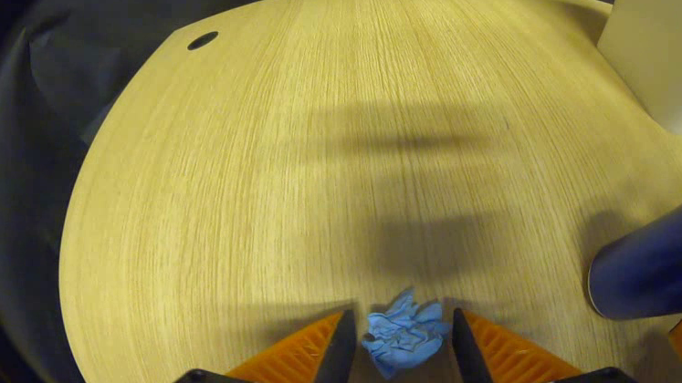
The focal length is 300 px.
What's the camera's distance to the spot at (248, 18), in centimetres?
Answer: approximately 34.8cm
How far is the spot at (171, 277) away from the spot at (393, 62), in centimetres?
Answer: approximately 27.2cm
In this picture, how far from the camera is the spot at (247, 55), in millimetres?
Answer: approximately 292mm
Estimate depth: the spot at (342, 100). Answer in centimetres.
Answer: approximately 22.5cm
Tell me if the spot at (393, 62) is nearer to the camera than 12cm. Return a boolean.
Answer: false
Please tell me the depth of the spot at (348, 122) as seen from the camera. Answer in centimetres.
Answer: approximately 21.2cm
